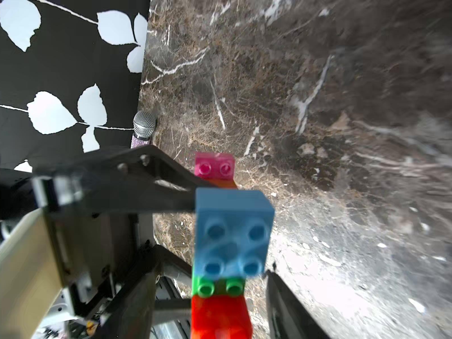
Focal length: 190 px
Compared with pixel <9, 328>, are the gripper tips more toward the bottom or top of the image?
The gripper tips are closer to the top edge than pixel <9, 328>.

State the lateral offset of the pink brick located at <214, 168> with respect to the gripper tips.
4 mm to the right, approximately.

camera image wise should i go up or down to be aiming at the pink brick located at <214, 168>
Should be up.

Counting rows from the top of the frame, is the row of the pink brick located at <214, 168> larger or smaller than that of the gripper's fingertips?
The row number is smaller for the pink brick located at <214, 168>.

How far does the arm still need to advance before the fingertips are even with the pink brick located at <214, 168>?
62 mm forward.

